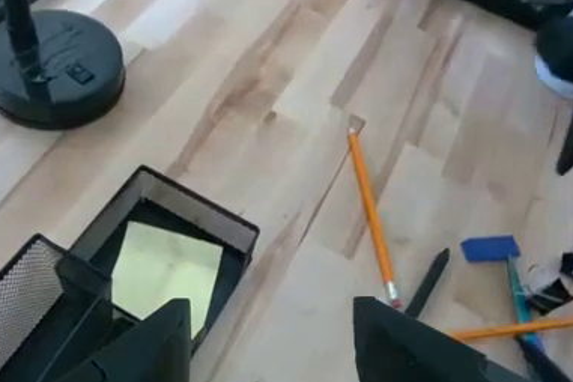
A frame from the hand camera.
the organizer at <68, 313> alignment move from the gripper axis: Left by 5.0 inches, then down by 4.7 inches
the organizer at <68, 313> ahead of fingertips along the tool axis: 8.4 inches
